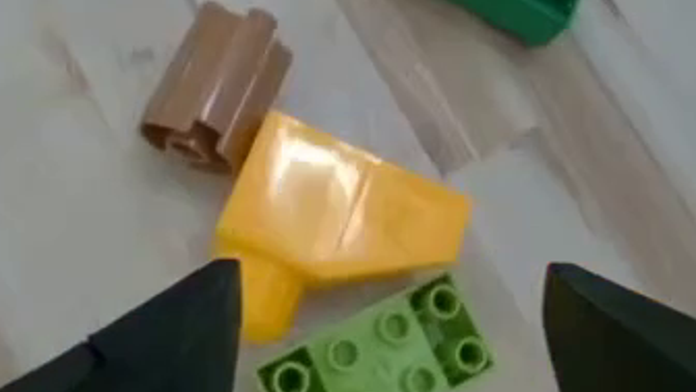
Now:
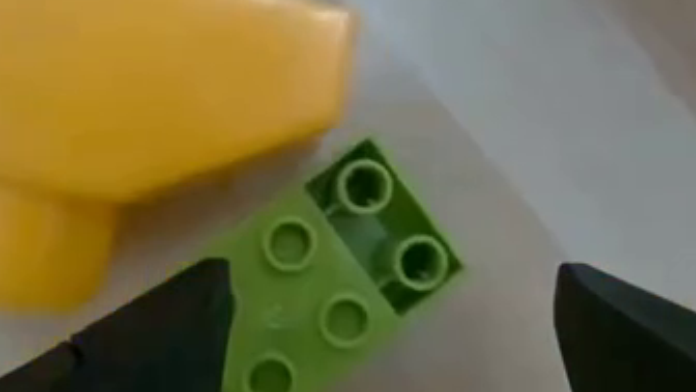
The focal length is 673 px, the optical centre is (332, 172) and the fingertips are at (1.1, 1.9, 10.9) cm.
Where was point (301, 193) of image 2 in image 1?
[405, 298]
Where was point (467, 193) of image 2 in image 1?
[501, 321]
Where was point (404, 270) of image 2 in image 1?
[461, 358]
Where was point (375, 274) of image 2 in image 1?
[440, 359]
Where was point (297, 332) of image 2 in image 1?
[391, 383]
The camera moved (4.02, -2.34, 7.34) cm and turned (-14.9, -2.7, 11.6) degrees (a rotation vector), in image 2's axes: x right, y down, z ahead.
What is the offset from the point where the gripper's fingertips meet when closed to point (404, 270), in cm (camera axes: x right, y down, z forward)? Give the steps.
In image 1: (461, 358)
Lens distortion: small
Without the rotation = (461, 358) rotated by (14.9, 2.7, -11.6) degrees = (506, 149)
Shift in y = 149 - 270 = -121 px
Pixels from centre = 149 - 172 = -23 px
Depth = (focal length * move down - pixels from centre * move ahead) / shift = (673 * (-2.34) - (-23) * 7.34) / (-121) = (-1574.82 - (-168.82)) / (-121) = -1406 / (-121) = 11.6 cm
Right of the camera = (x - centre x) * depth / focal length = (404 - 332) * 11.6 / 673 = 1.2 cm
Down from the camera = (y - centre y) * depth / focal length = (270 - 172) * 11.6 / 673 = 1.7 cm
Offset = (right, down, depth) - fingertips = (1.2, 1.7, 11.6) - (1.1, 1.9, 10.9) = (0.1, -0.2, 0.7) cm
Would closing now pinch that exact spot? maybe
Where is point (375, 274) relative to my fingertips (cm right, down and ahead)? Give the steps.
In image 1: (440, 359)
Lens distortion: small
Without the rotation = (440, 359) rotated by (14.9, 2.7, -11.6) degrees = (486, 154)
Shift in y = 154 - 274 = -120 px
Pixels from centre = 154 - 172 = -18 px
Depth = (focal length * move down - pixels from centre * move ahead) / shift = (673 * (-2.34) - (-18) * 7.34) / (-120) = (-1574.82 - (-132.12)) / (-120) = -1442.7 / (-120) = 12.0 cm
Right of the camera = (x - centre x) * depth / focal length = (375 - 332) * 12.0 / 673 = 0.8 cm
Down from the camera = (y - centre y) * depth / focal length = (274 - 172) * 12.0 / 673 = 1.8 cm
Offset = (right, down, depth) - fingertips = (0.8, 1.8, 12.0) - (1.1, 1.9, 10.9) = (-0.3, -0.1, 1.1) cm
Would closing now pinch that exact spot? maybe
